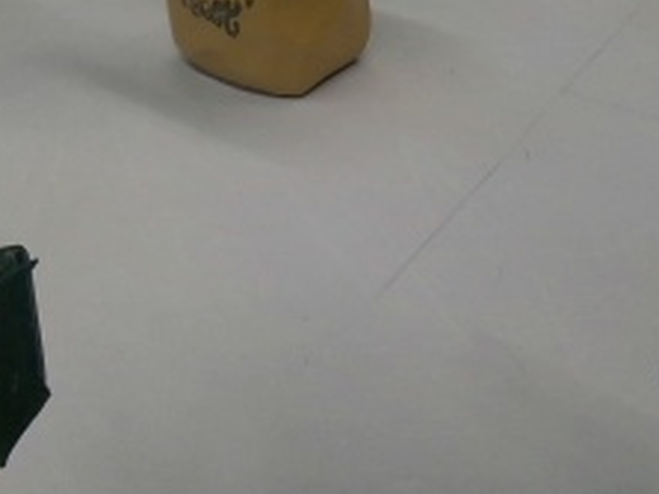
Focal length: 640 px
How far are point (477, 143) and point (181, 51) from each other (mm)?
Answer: 131 mm.
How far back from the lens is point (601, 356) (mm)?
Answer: 160 mm.
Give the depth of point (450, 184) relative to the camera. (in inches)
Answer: 8 in.
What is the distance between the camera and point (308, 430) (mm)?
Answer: 146 mm.
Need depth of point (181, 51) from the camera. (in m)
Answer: 0.27 m.
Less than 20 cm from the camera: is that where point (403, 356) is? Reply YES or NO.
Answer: YES.
